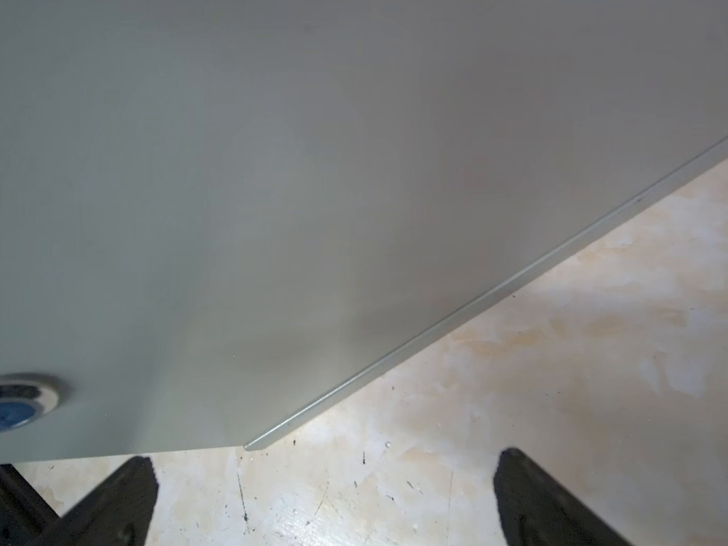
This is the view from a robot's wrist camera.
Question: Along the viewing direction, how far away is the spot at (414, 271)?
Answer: 140 millimeters

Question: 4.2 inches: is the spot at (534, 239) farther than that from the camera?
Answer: Yes

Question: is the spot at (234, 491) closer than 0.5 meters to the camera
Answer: Yes

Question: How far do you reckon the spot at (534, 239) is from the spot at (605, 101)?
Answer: 70 millimeters

